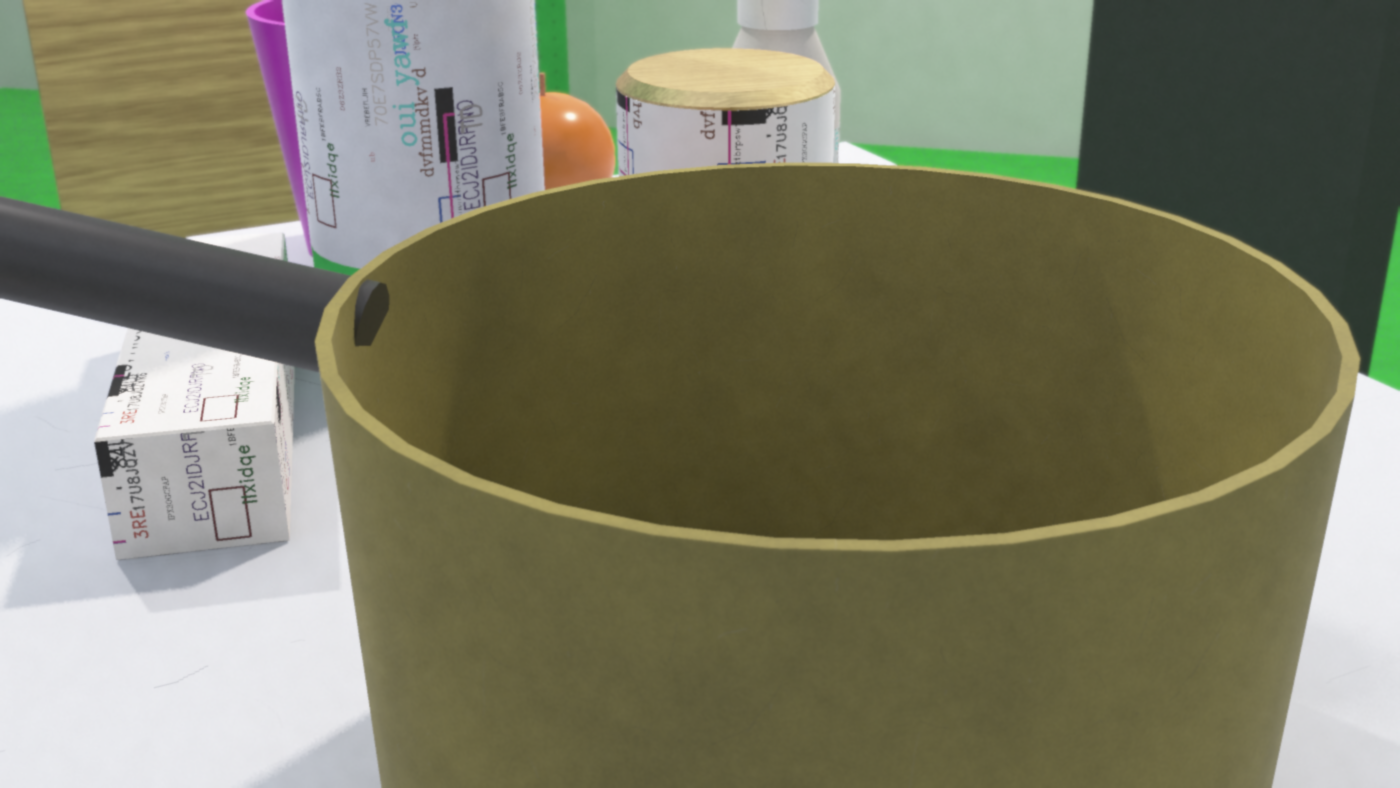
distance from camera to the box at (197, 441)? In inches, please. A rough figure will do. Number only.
17
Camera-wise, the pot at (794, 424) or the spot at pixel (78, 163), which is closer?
pot at (794, 424)
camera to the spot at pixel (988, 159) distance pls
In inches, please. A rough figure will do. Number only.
151
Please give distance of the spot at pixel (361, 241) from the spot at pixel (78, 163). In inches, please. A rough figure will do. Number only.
87
